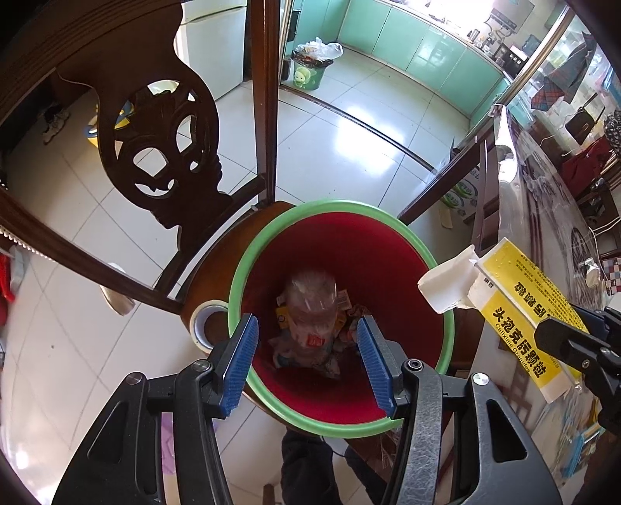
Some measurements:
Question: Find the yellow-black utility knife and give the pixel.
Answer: I can't tell, because I don't see any yellow-black utility knife.

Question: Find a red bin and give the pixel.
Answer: 338,210

